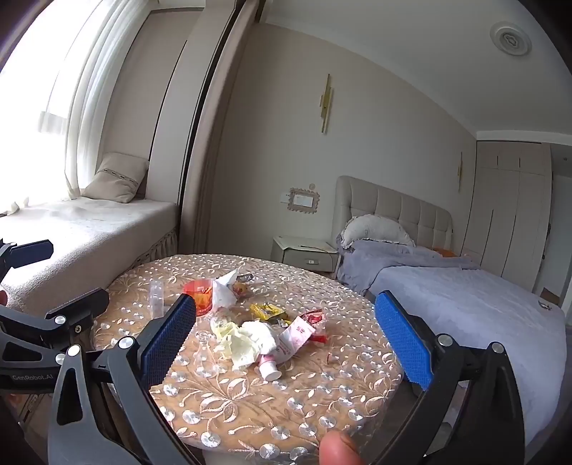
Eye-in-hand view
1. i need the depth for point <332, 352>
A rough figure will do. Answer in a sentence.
I'd estimate 0.4 metres.
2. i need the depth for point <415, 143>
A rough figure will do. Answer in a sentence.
I'd estimate 2.1 metres.
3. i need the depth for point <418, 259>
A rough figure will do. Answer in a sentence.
I'd estimate 1.5 metres.
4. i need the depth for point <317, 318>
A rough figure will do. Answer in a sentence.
I'd estimate 0.4 metres.
